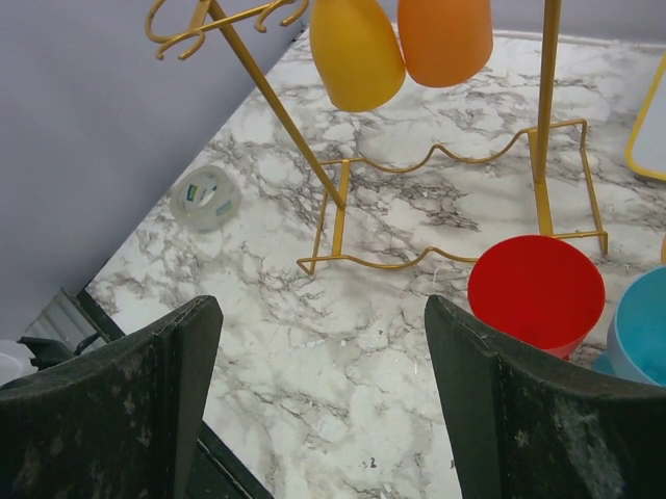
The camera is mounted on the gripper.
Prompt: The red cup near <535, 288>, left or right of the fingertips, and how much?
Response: 16 cm to the right.

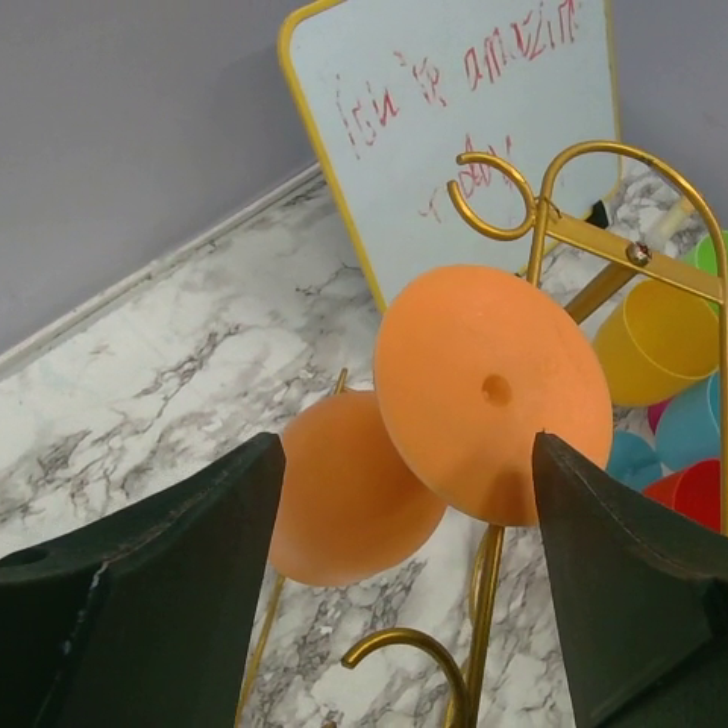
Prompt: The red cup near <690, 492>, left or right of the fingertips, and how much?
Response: 18 cm to the right.

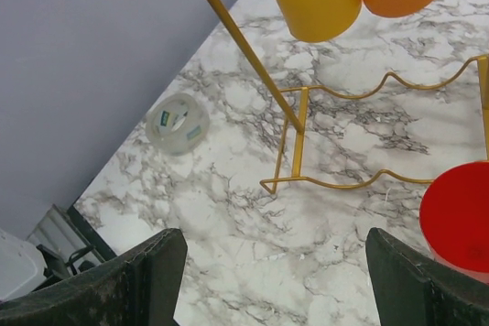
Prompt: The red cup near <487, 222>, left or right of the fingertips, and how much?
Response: 17 cm to the right.

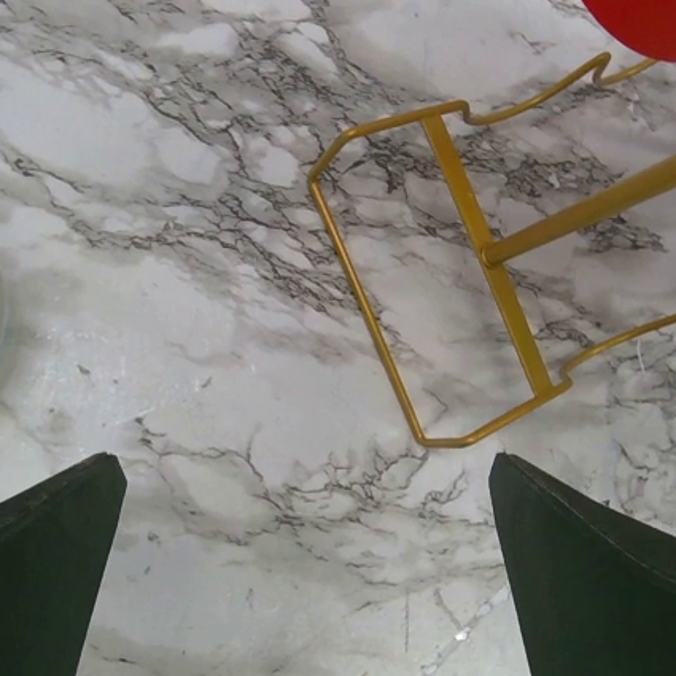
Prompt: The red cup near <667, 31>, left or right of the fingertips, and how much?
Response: 9 cm to the right.

